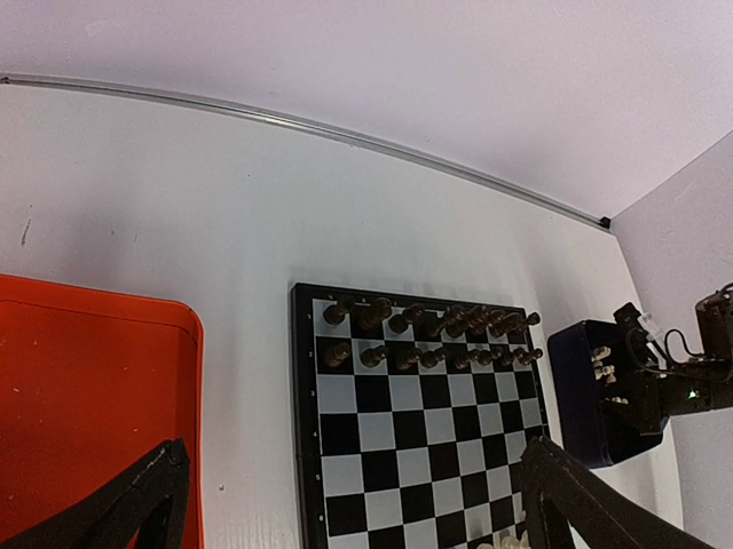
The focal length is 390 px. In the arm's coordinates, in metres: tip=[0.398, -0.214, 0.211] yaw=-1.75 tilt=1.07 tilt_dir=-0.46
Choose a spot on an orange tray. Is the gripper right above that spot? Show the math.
Orange tray: at (100, 366)
Where the gripper would land: (228, 469)
Gap right in the picture ≈ -0.105 m
Gap up in the picture ≈ 0.057 m
Picture right, in the arm's axes = (cos(yaw), sin(yaw)) = (cos(-1.75), sin(-1.75)) = (-0.178, -0.984)
Picture up, in the arm's axes = (-sin(yaw), cos(yaw)) = (0.984, -0.178)
Move = gap right * picture right + gap up * picture up = -0.105 * (-0.178, -0.984) + 0.057 * (0.984, -0.178) = (0.075, 0.093) m
Target = tip + move = (0.398, -0.214) + (0.075, 0.093) = (0.473, -0.121) m
Length of the move = sqrt(0.075^2 + 0.093^2) = 0.119 m
Lined up (within 0.02 m)? 0.119 >= 0.02, so no
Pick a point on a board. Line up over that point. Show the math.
Board: at (408, 454)
Where the gripper would land: (228, 469)
Gap right in the picture ≈ 0.141 m
Gap up in the picture ≈ 0.019 m
Picture right, in the arm's axes = (cos(yaw), sin(yaw)) = (cos(-1.75), sin(-1.75)) = (-0.178, -0.984)
Picture up, in the arm's axes = (-sin(yaw), cos(yaw)) = (0.984, -0.178)
Move = gap right * picture right + gap up * picture up = 0.141 * (-0.178, -0.984) + 0.019 * (0.984, -0.178) = (-0.006, -0.142) m
Target = tip + move = (0.398, -0.214) + (-0.006, -0.142) = (0.392, -0.356) m
Length of the move = sqrt((-0.006)^2 + (-0.142)^2) = 0.142 m
Already lined up (within 0.02 m)? 0.142 >= 0.02, so no
